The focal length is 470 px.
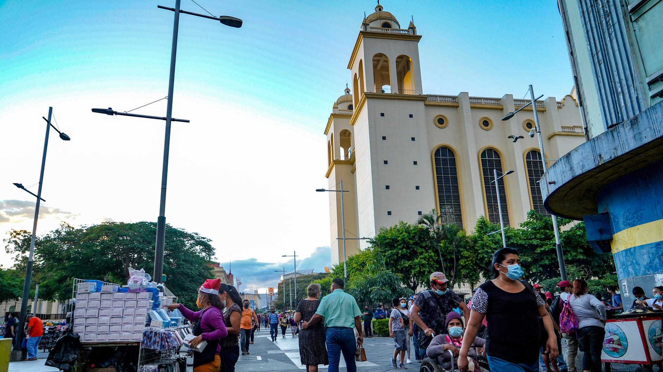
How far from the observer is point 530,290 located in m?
4.01

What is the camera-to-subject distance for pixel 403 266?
107ft

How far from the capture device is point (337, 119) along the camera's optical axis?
2472 inches

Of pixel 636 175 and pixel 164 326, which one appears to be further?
pixel 636 175

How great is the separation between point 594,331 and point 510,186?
41.4 meters

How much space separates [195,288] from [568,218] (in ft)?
109

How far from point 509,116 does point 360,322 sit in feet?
56.4

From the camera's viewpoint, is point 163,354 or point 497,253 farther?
point 163,354

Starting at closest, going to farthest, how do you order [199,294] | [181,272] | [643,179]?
[199,294] → [643,179] → [181,272]

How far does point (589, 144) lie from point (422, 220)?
1011 inches

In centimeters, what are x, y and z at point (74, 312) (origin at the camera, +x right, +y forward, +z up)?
(-332, 605, -163)

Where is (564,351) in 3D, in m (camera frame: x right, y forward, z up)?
(5.47, 11.00, -3.87)

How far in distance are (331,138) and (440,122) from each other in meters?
18.8

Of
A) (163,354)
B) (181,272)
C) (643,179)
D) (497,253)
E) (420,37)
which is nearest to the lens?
(497,253)

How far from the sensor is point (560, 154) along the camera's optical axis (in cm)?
4628

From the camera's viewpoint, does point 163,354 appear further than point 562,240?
No

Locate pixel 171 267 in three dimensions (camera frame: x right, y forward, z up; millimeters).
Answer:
(-14025, 41000, -7126)

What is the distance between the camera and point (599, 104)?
11531mm

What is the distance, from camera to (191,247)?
4466 cm

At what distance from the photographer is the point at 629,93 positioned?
10578 mm

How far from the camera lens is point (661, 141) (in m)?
8.16

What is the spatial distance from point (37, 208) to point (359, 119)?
3537 cm

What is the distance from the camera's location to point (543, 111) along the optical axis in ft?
165
